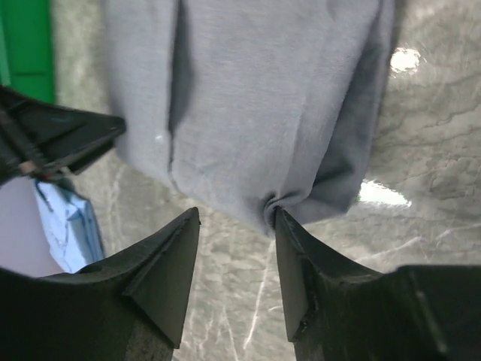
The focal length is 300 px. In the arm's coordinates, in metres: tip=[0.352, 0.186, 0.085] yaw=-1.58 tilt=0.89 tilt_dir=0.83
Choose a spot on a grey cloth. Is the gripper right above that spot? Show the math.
Grey cloth: pixel (248, 99)
Where the gripper would land: (277, 196)
Offset right in the picture ≈ -0.033 m
Offset up in the picture ≈ 0.054 m
Picture right, in the arm's axes = (cos(yaw), sin(yaw)) = (cos(-1.58), sin(-1.58)) = (-0.009, -1.000)
Picture up, in the arm's axes = (-sin(yaw), cos(yaw)) = (1.000, -0.009)
Move = offset right × picture right + offset up × picture up = -0.033 × (-0.009, -1.000) + 0.054 × (1.000, -0.009) = (0.054, 0.033) m
Goal = tip + move = (0.352, 0.186) + (0.054, 0.033) = (0.406, 0.219) m
Distance to move = √(0.054² + 0.033²) = 0.063 m
Lined up (within 0.02 m)? 0.063 ≥ 0.02, so no
